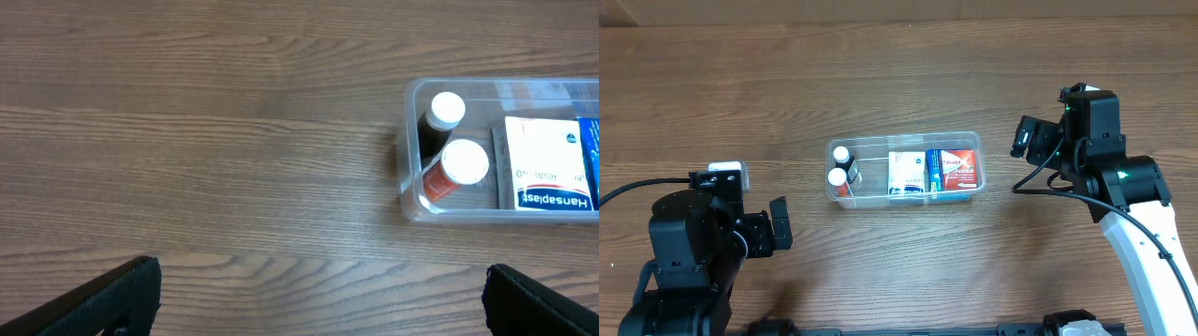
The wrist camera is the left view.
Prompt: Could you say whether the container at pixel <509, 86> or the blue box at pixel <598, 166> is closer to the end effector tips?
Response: container

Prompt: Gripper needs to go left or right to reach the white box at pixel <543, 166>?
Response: right

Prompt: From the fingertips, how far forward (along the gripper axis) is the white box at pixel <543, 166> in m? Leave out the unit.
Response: 0.242

